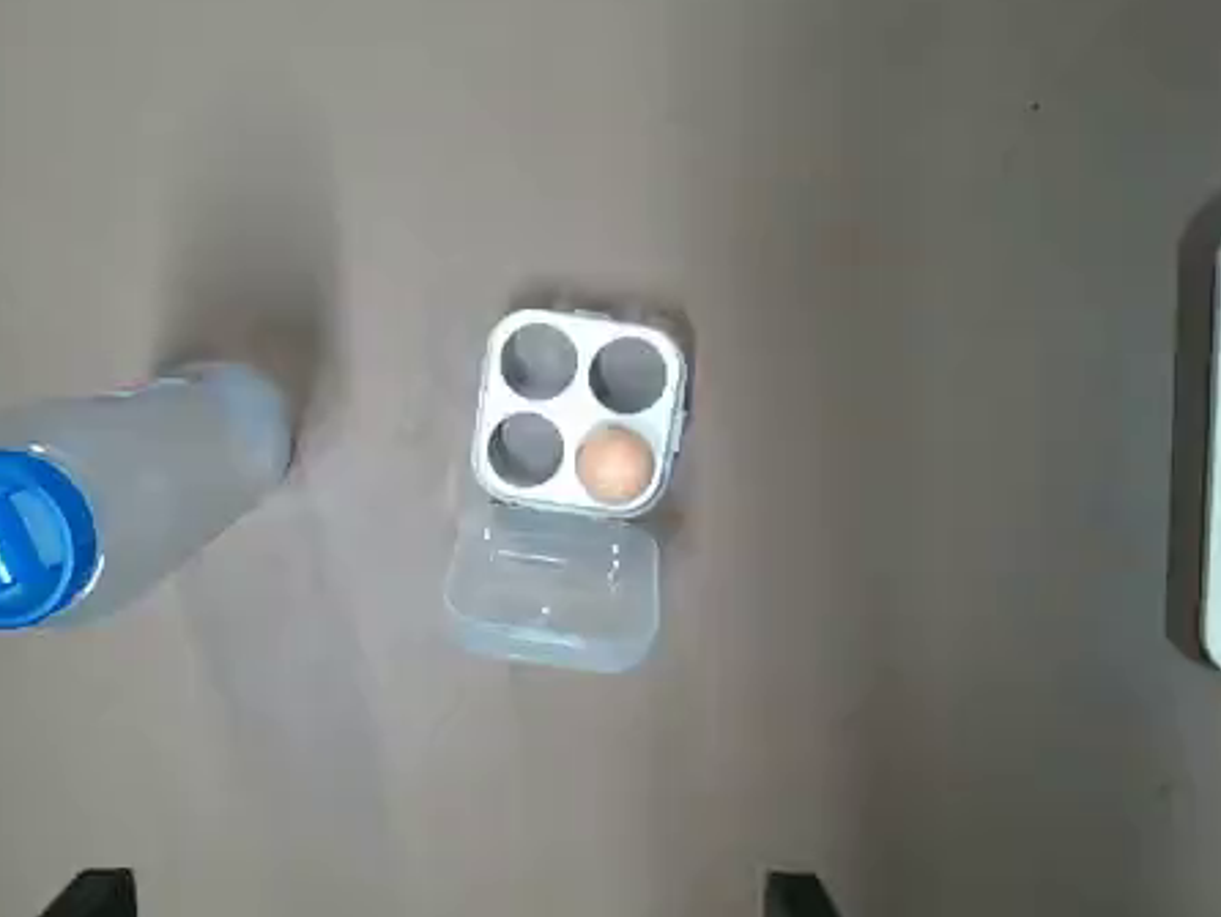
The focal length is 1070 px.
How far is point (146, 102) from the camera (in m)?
0.56
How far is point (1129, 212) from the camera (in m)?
0.55
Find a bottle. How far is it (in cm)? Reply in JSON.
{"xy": [69, 505], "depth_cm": 37.1}
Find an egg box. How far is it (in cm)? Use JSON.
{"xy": [579, 411], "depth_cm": 56.1}
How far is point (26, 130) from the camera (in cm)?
56.7
